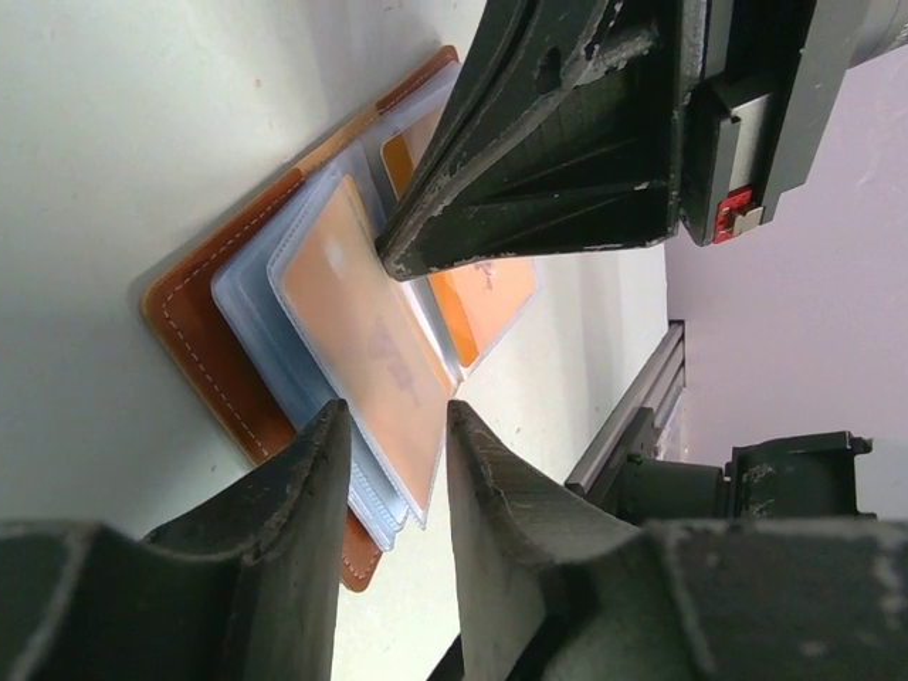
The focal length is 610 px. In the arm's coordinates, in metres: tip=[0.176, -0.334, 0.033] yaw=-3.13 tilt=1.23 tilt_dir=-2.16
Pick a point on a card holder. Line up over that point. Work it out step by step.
Card holder: pixel (180, 311)
Going straight down, the gripper lands at: (308, 409)
Error right in the picture ≈ -0.044 m
Error up in the picture ≈ 0.025 m
Picture right, in the arm's axes = (cos(yaw), sin(yaw)) = (cos(-3.13), sin(-3.13)) = (-1.000, -0.012)
Picture up, in the arm's axes = (-sin(yaw), cos(yaw)) = (0.012, -1.000)
Move = error right × picture right + error up × picture up = -0.044 × (-1.000, -0.012) + 0.025 × (0.012, -1.000) = (0.044, -0.024) m
Target = tip + move = (0.176, -0.334) + (0.044, -0.024) = (0.220, -0.358) m
Distance to move = √(0.044² + (-0.024)²) = 0.050 m
Already lined up (within 0.02 m)? 0.050 ≥ 0.02, so no
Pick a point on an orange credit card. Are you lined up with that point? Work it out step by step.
Orange credit card: pixel (344, 301)
Going straight down, the gripper lands at: (308, 409)
Error right in the picture ≈ -0.001 m
Error up in the picture ≈ 0.029 m
Picture right, in the arm's axes = (cos(yaw), sin(yaw)) = (cos(-3.13), sin(-3.13)) = (-1.000, -0.012)
Picture up, in the arm's axes = (-sin(yaw), cos(yaw)) = (0.012, -1.000)
Move = error right × picture right + error up × picture up = -0.001 × (-1.000, -0.012) + 0.029 × (0.012, -1.000) = (0.001, -0.029) m
Target = tip + move = (0.176, -0.334) + (0.001, -0.029) = (0.177, -0.363) m
Distance to move = √(0.001² + (-0.029)²) = 0.029 m
Lined up (within 0.02 m)? 0.029 ≥ 0.02, so no
